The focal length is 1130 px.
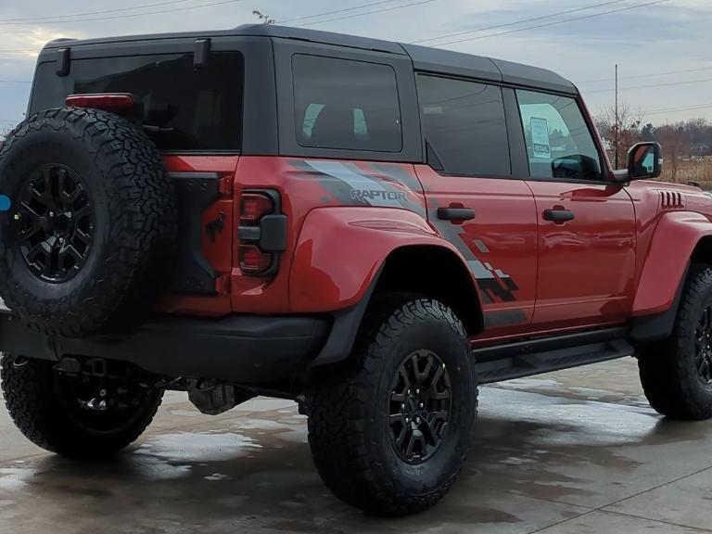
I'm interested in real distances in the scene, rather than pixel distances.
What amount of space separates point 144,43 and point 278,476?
2181 mm

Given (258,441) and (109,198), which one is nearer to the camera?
(109,198)

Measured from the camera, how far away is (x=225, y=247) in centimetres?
452

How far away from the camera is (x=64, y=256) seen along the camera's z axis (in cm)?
453

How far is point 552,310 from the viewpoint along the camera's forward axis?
19.8 feet

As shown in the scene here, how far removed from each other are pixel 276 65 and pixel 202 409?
1595mm

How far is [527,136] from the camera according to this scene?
6.16m

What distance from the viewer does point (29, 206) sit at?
4.67 m

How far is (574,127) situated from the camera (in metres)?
6.58

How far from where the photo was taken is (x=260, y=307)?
4.48m

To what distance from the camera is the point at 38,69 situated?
556 cm

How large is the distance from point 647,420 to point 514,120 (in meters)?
2.24

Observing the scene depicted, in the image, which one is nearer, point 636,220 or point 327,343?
point 327,343

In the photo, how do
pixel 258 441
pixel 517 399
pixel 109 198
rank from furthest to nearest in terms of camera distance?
pixel 517 399 > pixel 258 441 > pixel 109 198

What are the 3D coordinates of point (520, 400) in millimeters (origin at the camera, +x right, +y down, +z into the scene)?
(1130, 920, 7777)

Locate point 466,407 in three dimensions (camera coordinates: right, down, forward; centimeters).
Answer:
(49, 63, 505)

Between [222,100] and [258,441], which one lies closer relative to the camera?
[222,100]

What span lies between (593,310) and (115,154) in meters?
3.09

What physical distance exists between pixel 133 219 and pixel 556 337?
2.76 meters

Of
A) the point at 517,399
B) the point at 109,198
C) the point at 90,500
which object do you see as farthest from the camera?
the point at 517,399

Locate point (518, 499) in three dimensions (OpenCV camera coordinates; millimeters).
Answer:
(738, 1053, 5137)

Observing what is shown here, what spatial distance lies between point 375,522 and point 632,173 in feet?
9.36

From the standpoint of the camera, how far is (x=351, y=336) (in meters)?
4.55
